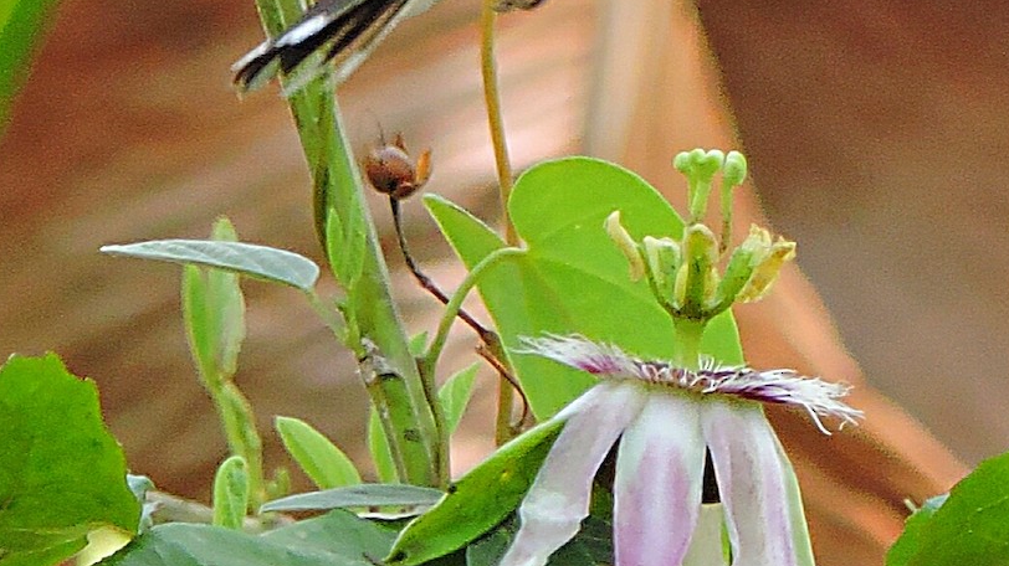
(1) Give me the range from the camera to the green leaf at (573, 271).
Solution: Roughly 28cm.
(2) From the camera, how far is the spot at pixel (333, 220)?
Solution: Roughly 26cm from the viewpoint.
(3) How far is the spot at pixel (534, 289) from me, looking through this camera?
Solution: I'd estimate 28cm.
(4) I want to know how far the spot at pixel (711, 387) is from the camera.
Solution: The depth is 25cm.
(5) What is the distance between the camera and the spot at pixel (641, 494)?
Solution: About 24cm.
